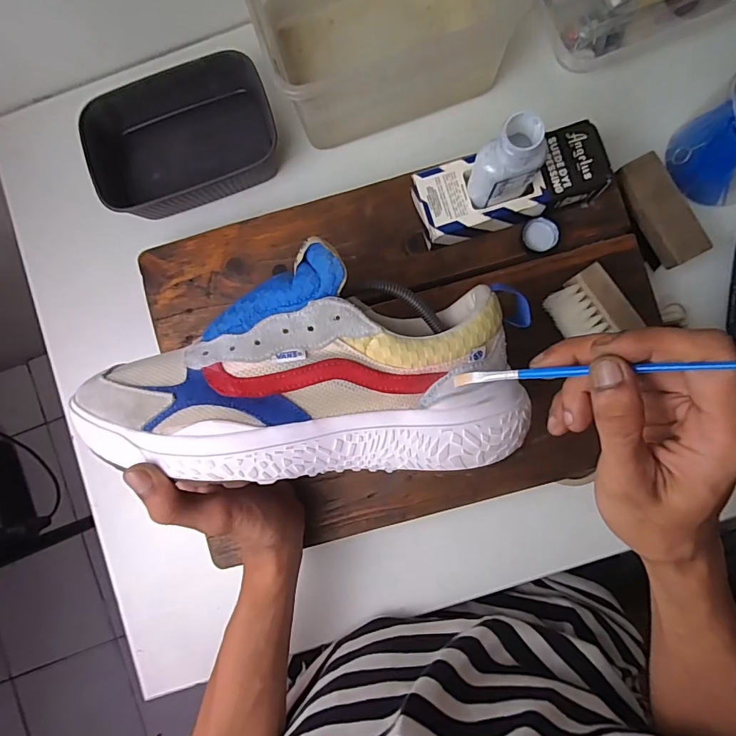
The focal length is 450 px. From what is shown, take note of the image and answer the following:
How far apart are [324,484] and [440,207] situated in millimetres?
242

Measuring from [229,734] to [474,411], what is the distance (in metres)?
0.280

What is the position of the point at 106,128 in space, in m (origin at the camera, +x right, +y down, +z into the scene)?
(-0.244, -0.223, 0.419)

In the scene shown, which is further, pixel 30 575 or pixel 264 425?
pixel 30 575

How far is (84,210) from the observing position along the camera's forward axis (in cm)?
52.4

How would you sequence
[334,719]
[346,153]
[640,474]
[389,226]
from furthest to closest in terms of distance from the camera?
[346,153]
[389,226]
[334,719]
[640,474]

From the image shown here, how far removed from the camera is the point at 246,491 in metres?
0.291

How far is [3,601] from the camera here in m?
1.324

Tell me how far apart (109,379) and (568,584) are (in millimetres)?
472

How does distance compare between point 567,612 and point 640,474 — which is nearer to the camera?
point 640,474

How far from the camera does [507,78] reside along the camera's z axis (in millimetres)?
421

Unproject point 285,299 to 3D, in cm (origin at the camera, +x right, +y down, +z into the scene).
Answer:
(-5.0, -4.2, 27.4)

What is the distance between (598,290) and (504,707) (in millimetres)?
297

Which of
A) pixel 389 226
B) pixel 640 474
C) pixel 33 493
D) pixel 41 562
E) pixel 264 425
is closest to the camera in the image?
pixel 640 474

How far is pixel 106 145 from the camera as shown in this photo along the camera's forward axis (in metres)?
0.421

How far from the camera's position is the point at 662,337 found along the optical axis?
20.3cm

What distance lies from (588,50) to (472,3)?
0.114 meters

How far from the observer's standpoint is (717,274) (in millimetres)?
413

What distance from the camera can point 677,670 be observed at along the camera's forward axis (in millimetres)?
279

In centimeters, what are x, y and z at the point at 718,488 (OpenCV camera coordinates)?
(15.8, 5.4, 20.3)

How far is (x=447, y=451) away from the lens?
0.905ft

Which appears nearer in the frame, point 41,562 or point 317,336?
point 317,336

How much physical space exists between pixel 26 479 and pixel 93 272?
1.007 meters
